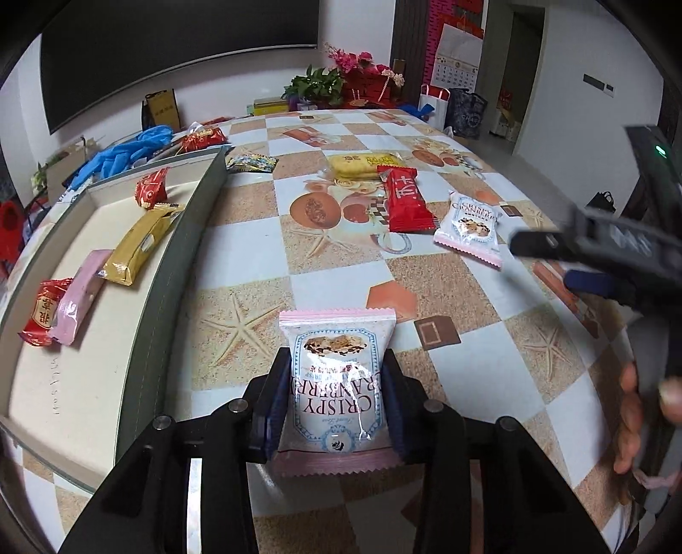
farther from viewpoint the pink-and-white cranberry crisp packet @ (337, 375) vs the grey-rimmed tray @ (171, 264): The grey-rimmed tray
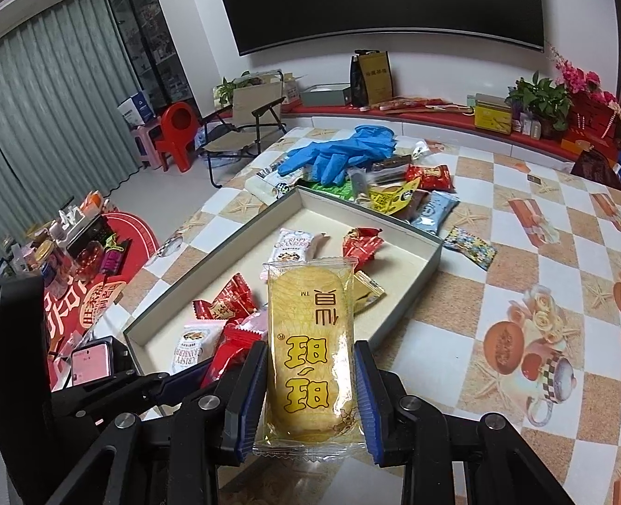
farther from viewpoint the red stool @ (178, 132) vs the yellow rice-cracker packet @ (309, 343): The red stool
